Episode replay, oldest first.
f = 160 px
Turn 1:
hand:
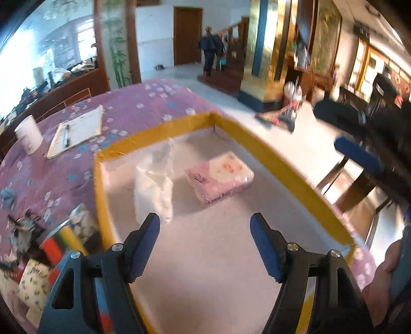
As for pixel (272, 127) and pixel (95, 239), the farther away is pixel (272, 127).
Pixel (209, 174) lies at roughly 199 mm from the camera.
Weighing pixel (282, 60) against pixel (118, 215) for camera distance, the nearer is pixel (118, 215).
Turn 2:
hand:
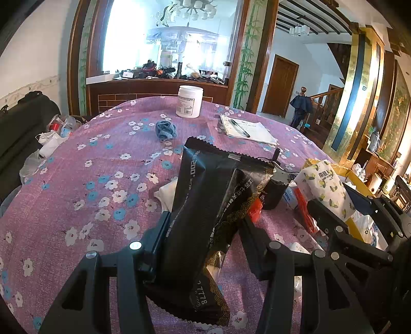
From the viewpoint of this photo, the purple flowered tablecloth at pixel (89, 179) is 213 mm away.
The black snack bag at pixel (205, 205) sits 91 mm from the camera.
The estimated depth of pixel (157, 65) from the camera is 1023 mm.
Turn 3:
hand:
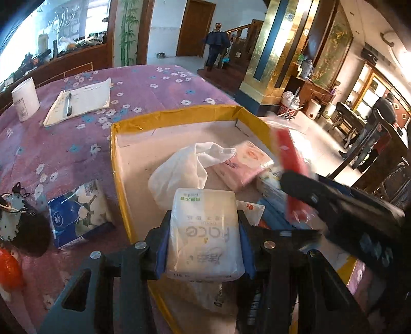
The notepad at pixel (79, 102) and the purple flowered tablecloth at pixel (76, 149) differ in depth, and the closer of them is the purple flowered tablecloth.
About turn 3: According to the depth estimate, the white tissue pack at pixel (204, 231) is 96 mm from the camera.
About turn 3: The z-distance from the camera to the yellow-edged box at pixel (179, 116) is 229 mm.
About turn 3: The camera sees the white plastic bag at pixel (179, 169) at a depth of 151 mm.
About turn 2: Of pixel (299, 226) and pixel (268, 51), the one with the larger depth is pixel (268, 51).
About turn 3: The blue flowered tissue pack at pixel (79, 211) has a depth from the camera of 114 mm.
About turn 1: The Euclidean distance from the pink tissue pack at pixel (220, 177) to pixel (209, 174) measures 14 mm.
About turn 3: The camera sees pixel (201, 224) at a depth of 99 mm.
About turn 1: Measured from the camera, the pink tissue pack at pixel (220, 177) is 196 mm away.
